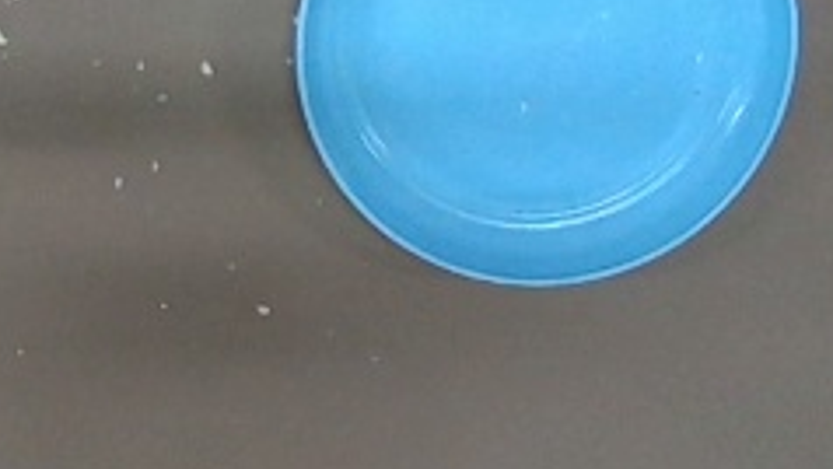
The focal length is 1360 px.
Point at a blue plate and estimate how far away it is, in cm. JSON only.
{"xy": [547, 50], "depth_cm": 56.2}
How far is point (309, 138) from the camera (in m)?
0.578
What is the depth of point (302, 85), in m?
0.551
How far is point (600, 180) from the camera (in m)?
0.573
